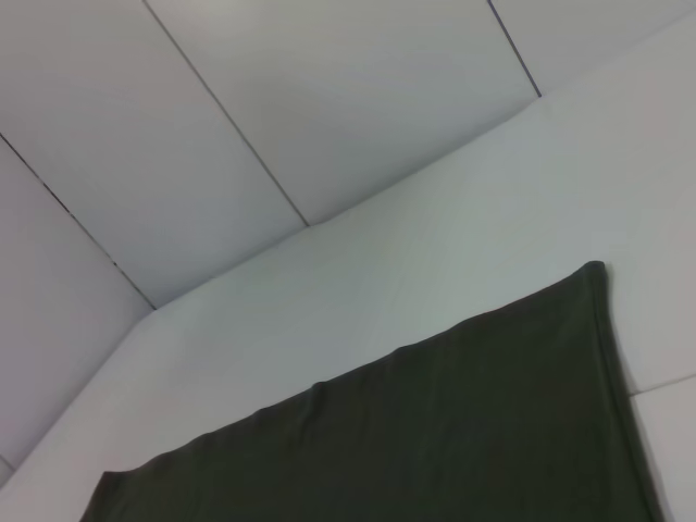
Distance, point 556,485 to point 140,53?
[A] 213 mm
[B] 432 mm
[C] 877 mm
[C]
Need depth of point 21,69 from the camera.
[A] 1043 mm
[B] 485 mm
[A]
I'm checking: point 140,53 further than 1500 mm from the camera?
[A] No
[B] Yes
[A]
